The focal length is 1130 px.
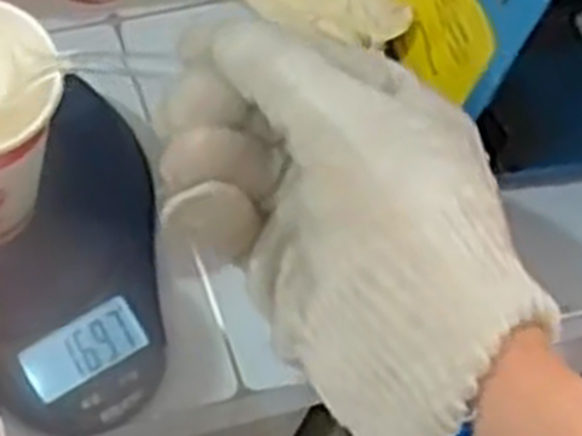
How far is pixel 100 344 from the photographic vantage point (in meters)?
0.45

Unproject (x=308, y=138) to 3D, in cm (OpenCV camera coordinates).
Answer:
(0.4, -2.3, 33.5)

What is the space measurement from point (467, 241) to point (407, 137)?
0.04m

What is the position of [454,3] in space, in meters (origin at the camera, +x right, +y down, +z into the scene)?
(0.065, -0.088, 0.474)

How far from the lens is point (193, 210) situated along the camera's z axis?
338 mm

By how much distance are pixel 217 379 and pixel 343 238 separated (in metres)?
0.16

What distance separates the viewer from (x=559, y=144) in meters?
0.52

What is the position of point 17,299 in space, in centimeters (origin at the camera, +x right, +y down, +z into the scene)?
(-11.0, 3.4, 44.8)

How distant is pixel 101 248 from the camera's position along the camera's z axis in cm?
46.1

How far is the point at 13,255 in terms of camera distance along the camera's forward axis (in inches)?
17.66

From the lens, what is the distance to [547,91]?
20.35 inches

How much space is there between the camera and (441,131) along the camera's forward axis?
34.3cm

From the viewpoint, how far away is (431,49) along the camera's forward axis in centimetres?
50.1

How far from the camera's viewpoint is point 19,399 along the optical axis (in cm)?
44.1
